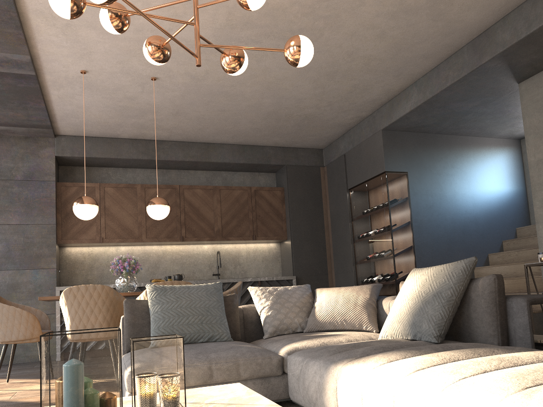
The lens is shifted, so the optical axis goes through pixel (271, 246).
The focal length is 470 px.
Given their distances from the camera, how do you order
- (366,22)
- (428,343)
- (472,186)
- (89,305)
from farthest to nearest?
(472,186) > (366,22) > (89,305) > (428,343)

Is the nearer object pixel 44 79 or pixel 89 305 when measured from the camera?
pixel 89 305

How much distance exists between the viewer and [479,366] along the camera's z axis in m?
1.53

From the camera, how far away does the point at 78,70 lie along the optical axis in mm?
4759

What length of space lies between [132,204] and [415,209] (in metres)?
3.98

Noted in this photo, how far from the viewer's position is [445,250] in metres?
6.28

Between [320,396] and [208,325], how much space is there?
107cm

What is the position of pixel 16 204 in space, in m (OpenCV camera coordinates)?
(-3.37, -0.56, 6.19)

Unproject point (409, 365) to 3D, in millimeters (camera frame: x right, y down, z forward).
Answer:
(505, 437, 1720)

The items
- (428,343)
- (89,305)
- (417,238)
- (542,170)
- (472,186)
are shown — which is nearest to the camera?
(428,343)

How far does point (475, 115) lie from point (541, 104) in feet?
3.74

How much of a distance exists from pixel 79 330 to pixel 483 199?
638cm

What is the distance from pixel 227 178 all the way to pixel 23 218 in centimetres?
307

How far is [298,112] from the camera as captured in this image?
20.3 feet

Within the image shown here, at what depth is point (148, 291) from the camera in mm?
3139

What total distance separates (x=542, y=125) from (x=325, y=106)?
8.20 feet

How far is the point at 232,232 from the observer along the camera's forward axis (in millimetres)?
7269

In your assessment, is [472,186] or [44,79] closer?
[44,79]

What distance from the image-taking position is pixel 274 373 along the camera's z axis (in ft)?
8.49

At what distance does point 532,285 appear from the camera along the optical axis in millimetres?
5199

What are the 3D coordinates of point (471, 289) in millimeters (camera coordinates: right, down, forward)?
(994, 212, 2326)

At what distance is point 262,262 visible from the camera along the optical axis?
774 cm
